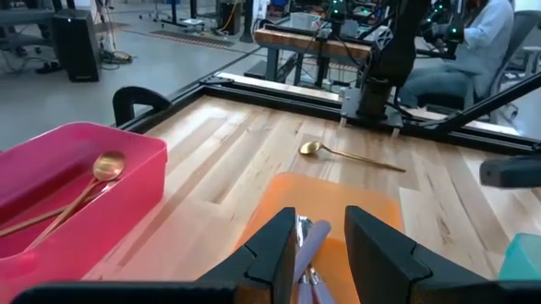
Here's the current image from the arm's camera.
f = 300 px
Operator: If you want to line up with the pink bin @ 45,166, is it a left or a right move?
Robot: left
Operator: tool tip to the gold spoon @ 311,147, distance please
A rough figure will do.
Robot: 40 centimeters
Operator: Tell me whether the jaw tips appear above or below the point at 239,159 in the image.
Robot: below
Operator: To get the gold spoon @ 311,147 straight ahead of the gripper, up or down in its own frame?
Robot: down
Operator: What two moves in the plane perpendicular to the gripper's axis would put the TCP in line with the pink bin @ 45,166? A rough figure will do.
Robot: left by 29 centimeters, down by 5 centimeters
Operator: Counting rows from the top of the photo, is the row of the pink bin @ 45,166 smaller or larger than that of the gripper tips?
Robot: smaller
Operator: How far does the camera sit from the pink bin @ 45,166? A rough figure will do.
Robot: 32 centimeters
